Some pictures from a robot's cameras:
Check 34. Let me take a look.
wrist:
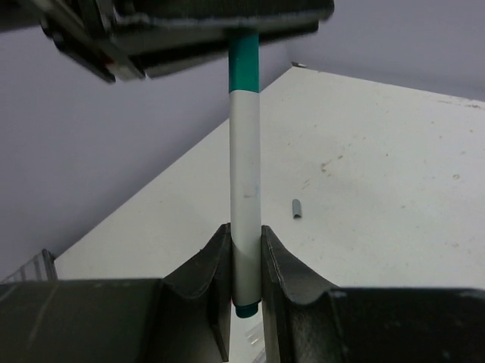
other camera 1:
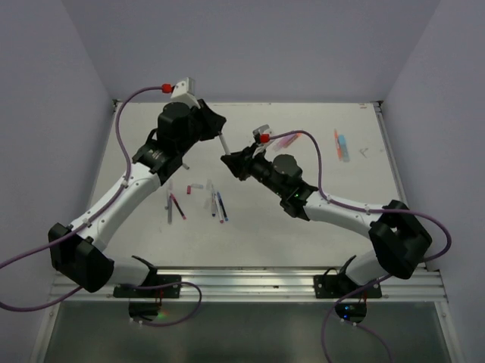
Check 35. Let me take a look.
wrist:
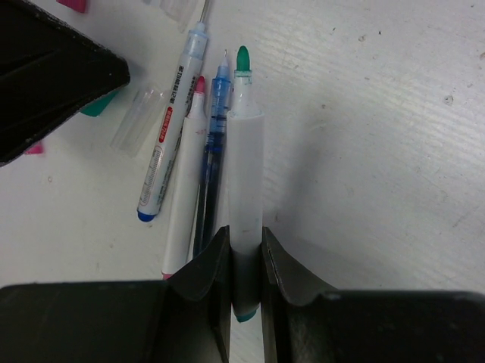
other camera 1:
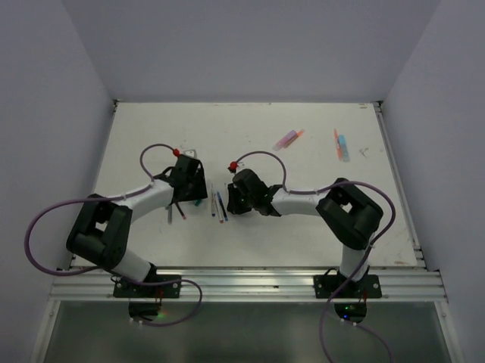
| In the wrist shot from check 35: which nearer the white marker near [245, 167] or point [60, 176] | the white marker near [245, 167] |
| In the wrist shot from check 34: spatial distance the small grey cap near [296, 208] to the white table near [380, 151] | 6.4 in |
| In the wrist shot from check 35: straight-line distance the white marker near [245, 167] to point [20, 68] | 3.4 in |
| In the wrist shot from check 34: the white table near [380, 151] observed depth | 18.4 in |
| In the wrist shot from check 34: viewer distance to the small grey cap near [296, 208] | 17.5 in |
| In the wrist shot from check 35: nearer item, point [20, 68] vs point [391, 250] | point [20, 68] |
